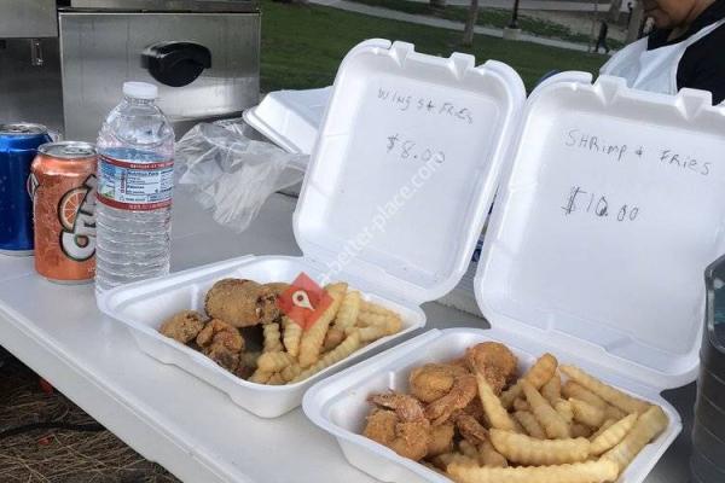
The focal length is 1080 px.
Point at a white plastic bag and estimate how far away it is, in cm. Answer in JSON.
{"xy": [233, 170], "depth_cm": 121.5}
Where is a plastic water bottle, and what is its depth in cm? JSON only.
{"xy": [134, 191], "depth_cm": 86.1}
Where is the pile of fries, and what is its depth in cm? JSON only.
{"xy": [323, 337], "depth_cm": 83.8}
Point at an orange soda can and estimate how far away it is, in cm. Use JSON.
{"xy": [64, 210], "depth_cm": 89.8}
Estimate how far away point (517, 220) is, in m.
0.93
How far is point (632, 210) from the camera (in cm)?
87.4
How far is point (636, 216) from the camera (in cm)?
87.2
